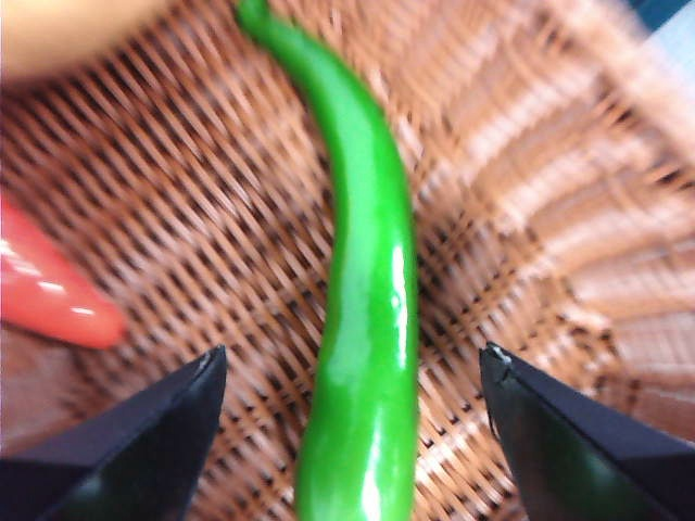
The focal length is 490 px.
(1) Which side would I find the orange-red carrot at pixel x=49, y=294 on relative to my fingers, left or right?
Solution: left
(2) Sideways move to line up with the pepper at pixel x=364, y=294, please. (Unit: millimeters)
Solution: Maybe 2 millimetres right.
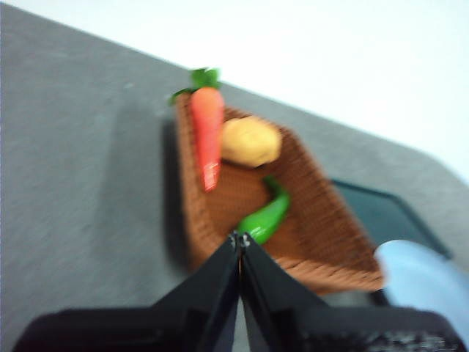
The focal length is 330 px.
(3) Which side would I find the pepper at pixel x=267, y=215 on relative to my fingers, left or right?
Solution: right
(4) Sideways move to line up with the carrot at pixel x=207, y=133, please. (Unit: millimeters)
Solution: Maybe 38 millimetres left.
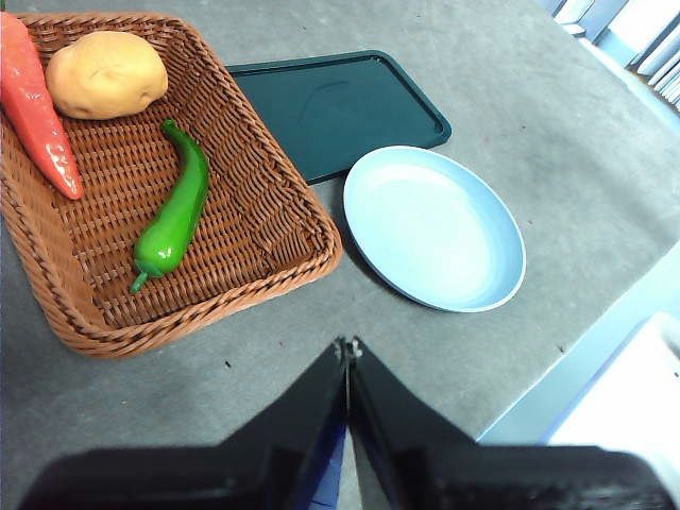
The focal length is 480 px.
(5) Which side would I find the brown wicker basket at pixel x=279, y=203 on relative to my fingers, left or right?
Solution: left
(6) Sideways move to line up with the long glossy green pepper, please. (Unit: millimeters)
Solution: Maybe 126 millimetres left.
